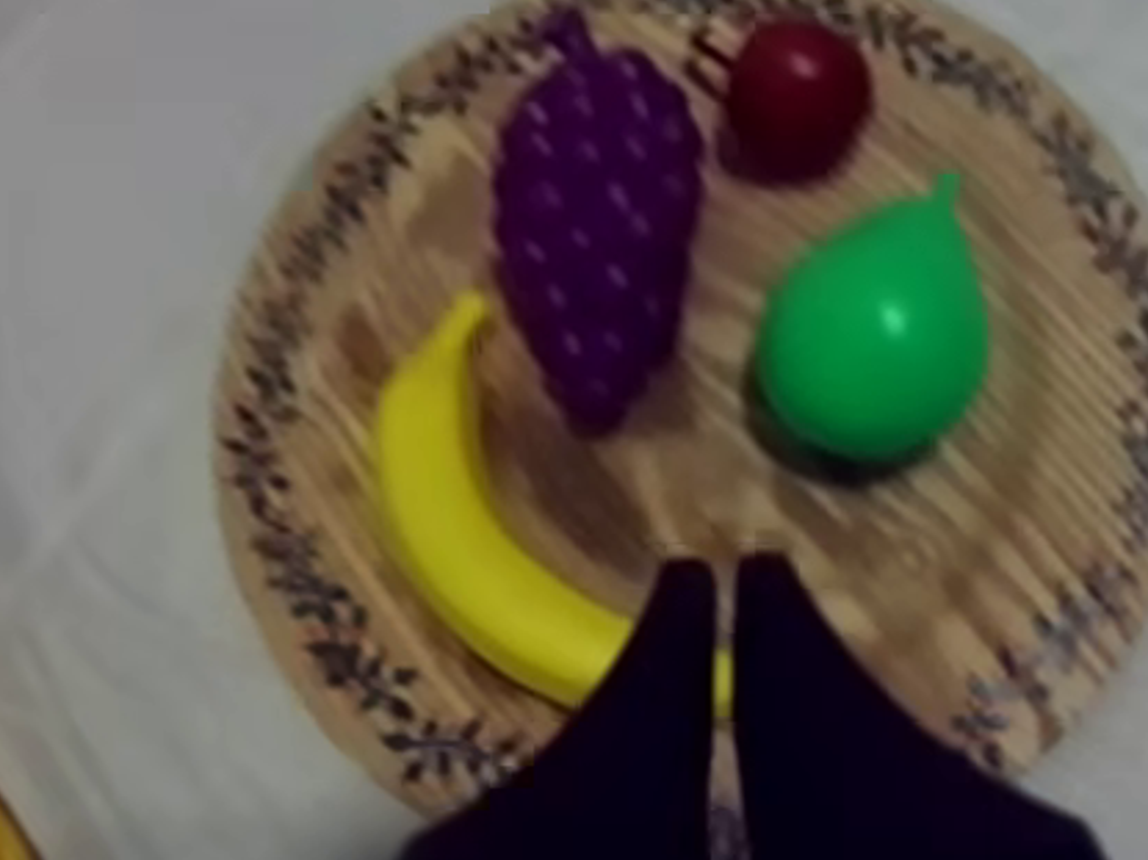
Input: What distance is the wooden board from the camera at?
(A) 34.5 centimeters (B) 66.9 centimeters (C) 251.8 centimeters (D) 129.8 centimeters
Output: A
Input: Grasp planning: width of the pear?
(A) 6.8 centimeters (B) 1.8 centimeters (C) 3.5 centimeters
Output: A
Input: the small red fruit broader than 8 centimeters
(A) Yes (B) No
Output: B
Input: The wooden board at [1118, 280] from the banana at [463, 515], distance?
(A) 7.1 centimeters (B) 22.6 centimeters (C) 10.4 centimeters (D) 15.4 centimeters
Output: B
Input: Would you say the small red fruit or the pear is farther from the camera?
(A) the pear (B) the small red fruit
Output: B
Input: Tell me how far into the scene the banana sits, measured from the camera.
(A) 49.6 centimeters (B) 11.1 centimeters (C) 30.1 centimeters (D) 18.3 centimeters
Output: C
